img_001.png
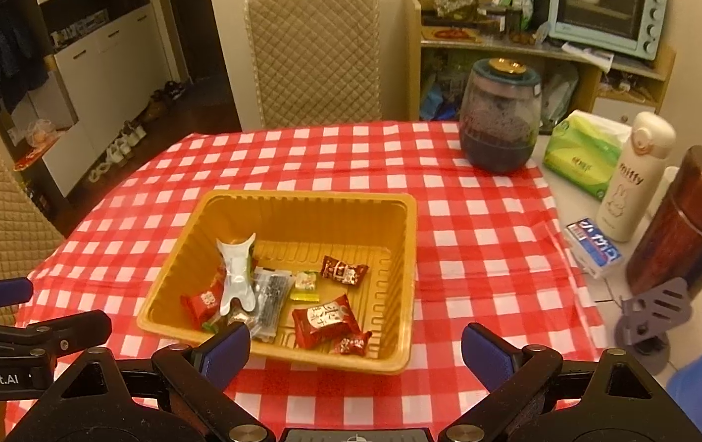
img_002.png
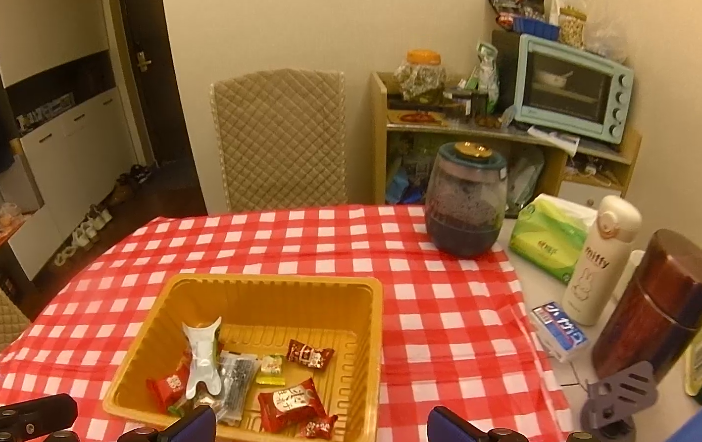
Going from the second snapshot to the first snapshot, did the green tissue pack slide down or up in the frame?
up

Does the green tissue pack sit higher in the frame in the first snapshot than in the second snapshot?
yes

